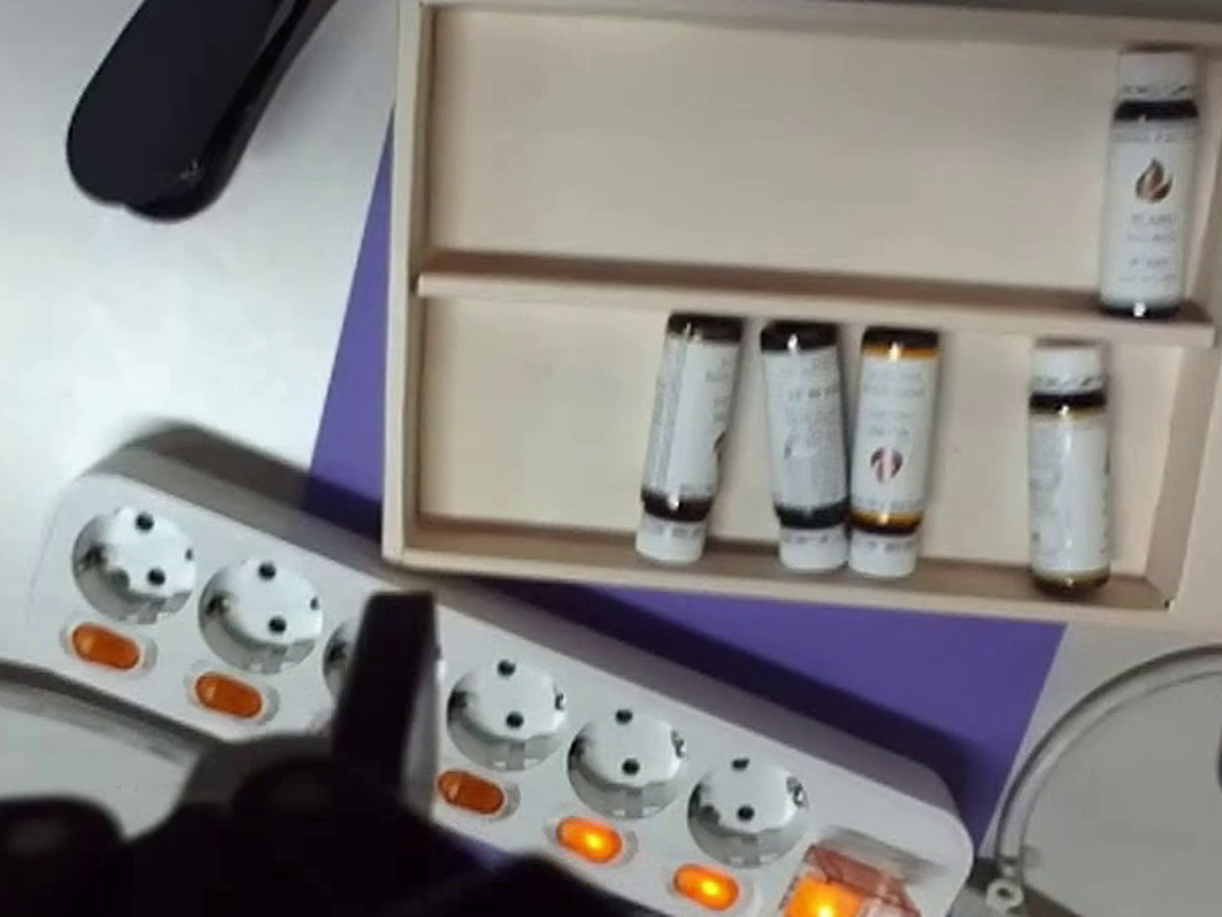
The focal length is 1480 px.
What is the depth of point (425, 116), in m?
0.454
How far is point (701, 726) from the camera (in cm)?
46.8
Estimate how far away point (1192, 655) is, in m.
0.498
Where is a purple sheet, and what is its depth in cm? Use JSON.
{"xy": [922, 677], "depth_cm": 50.2}
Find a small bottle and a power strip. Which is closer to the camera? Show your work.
Small bottle: pixel (1154, 77), depth ~ 43.2 cm
Power strip: pixel (742, 819), depth ~ 49.6 cm
Compare the depths: 43.2 < 49.6
Closer to the camera: small bottle
